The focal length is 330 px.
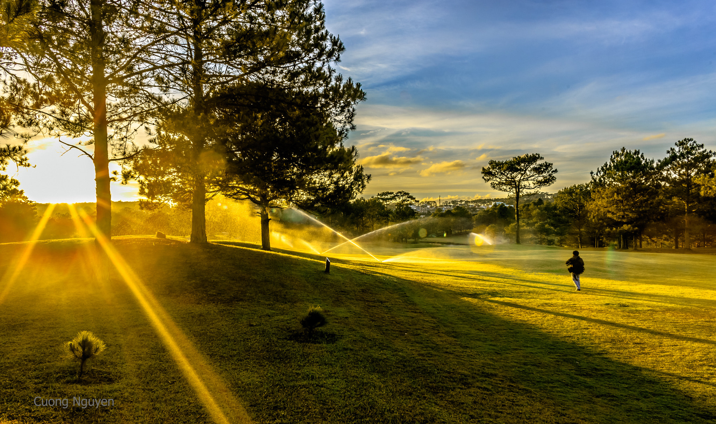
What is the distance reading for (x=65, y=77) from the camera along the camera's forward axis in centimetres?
1020

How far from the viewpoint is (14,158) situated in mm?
12211

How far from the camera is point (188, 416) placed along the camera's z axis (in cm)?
445

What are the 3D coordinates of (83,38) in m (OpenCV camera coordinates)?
(-7.61, -4.81, 9.27)

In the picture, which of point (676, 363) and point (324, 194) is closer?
point (676, 363)

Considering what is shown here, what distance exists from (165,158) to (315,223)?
6380 centimetres

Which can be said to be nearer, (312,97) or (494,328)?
(494,328)

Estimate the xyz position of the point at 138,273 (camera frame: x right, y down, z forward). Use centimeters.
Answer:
(-769, 216, 1176)

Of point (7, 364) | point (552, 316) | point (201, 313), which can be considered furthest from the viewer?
point (552, 316)

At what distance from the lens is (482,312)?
11.3 meters

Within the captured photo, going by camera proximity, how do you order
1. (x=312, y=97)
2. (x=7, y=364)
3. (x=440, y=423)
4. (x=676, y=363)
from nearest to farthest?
1. (x=440, y=423)
2. (x=7, y=364)
3. (x=676, y=363)
4. (x=312, y=97)

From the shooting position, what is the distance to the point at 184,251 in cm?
1441

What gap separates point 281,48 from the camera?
11.6m

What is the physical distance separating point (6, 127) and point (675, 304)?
23921 mm

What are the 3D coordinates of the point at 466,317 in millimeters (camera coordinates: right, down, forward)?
(3397, 3326, 10516)

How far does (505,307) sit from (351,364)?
7843 mm

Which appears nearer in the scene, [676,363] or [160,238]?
[676,363]

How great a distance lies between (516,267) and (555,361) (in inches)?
748

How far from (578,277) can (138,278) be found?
58.9ft

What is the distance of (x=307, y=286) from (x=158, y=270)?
17.7 ft

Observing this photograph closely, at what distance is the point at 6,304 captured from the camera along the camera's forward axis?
27.9ft

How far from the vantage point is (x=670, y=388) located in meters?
5.82

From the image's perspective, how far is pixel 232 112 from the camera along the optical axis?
42.4 ft
